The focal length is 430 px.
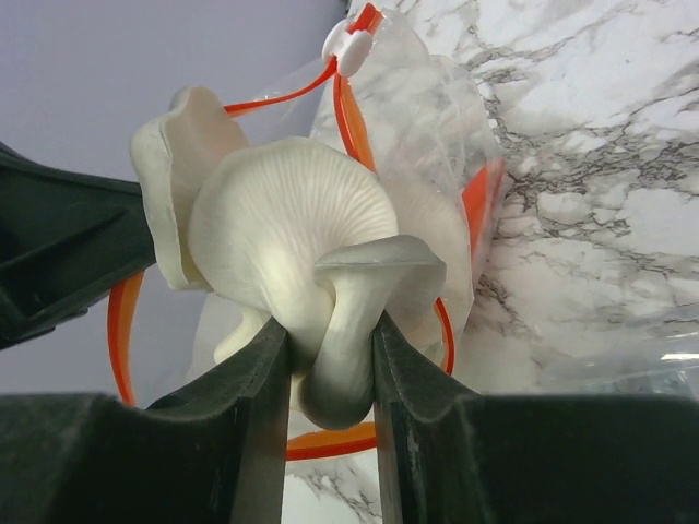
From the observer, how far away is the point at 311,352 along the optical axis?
0.124m

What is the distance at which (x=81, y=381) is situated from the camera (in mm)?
517

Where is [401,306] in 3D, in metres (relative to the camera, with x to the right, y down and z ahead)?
(0.016, 0.013, 0.137)

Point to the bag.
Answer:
(436, 164)

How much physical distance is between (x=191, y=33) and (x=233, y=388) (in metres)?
0.597

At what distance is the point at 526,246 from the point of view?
1.027 ft

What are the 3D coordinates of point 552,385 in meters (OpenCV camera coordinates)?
(0.128, 0.078, 0.274)

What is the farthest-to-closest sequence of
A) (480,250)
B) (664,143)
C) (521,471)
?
(480,250), (664,143), (521,471)

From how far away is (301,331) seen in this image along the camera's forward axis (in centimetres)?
12.1

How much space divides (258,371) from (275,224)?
0.156ft

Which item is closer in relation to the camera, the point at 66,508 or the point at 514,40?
the point at 66,508

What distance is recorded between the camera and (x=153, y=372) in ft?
1.859

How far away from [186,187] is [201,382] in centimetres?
6.6

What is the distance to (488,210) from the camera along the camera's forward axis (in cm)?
32.8

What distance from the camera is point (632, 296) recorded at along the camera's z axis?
0.830 ft

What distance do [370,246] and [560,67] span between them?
0.984 ft

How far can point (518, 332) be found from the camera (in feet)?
0.986
